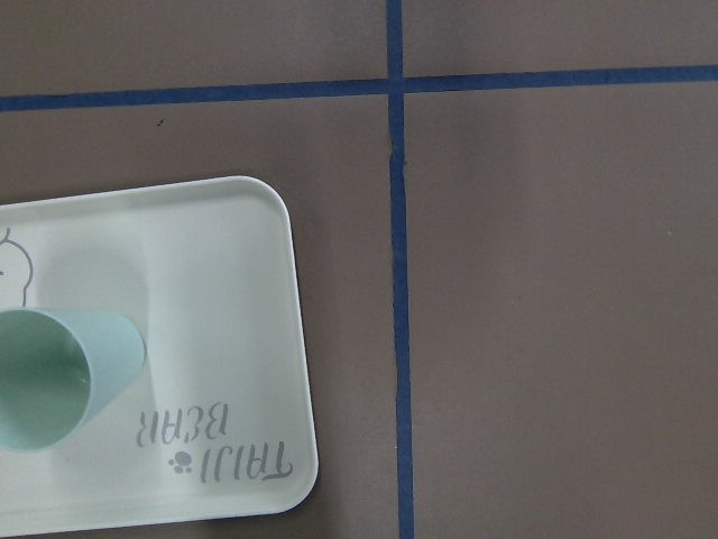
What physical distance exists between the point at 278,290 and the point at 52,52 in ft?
0.734

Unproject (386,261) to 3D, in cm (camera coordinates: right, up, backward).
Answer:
(1.7, 0.5, -34.5)

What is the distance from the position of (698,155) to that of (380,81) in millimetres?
213

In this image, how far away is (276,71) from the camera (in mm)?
346

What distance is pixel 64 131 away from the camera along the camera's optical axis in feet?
1.154

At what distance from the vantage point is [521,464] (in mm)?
346

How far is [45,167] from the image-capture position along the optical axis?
35.3 cm

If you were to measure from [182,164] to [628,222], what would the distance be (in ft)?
0.979

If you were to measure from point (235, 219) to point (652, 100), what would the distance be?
28.4 centimetres

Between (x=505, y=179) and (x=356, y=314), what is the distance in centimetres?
13.3

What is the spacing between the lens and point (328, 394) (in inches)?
13.72

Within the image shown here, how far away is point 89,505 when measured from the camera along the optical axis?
356 mm

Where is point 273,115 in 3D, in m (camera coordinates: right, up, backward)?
(-0.058, 0.102, -0.346)

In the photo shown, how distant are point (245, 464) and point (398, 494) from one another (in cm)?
10.6

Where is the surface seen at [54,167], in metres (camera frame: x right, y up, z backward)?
(-0.208, 0.068, -0.353)

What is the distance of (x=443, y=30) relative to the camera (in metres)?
0.340

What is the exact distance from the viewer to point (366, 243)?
345 mm

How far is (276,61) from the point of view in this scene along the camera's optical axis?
345mm
